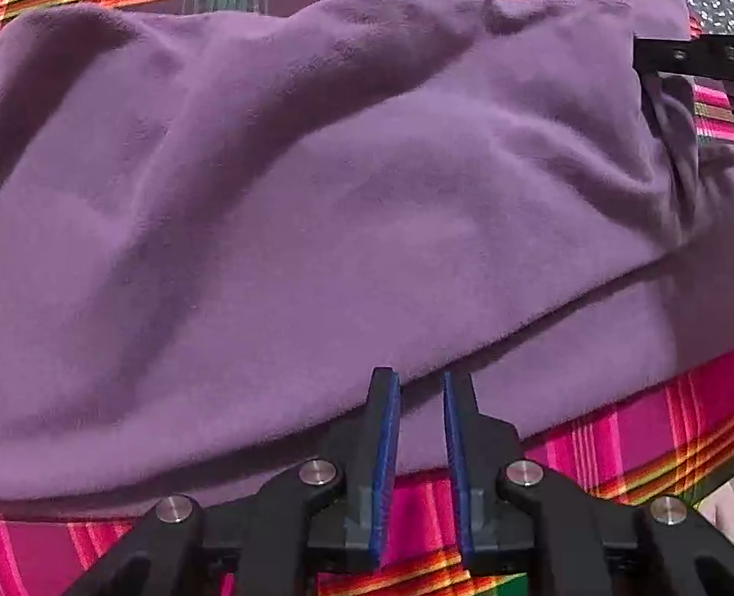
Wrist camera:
Query: Quick one: depth of the surface at (x=196, y=306)? In inches, please. Number only.
Result: 5.9
Query: Quick one: depth of the surface at (x=526, y=246)? In inches, please. Number only.
Result: 6.9
Query: Quick one: depth of the surface at (x=628, y=323)? In inches, please. Number only.
Result: 7.9
Query: Quick one: depth of the surface at (x=286, y=379)? In inches, please. Number only.
Result: 6.0
Query: Quick one: depth of the surface at (x=655, y=349)? In inches, please. Number only.
Result: 8.0
Query: Quick one: depth of the surface at (x=58, y=203)? In inches, please. Number only.
Result: 5.4
